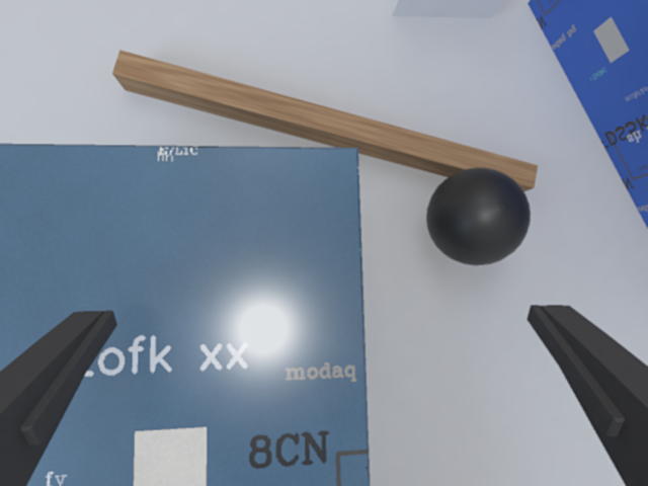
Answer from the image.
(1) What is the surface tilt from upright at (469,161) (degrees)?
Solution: 90
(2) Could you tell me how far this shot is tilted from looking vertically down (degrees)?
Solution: 9
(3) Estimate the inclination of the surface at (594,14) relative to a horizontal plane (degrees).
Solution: 90
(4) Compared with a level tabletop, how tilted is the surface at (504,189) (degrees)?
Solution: 23
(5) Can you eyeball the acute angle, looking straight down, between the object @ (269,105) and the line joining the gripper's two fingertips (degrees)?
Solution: 14
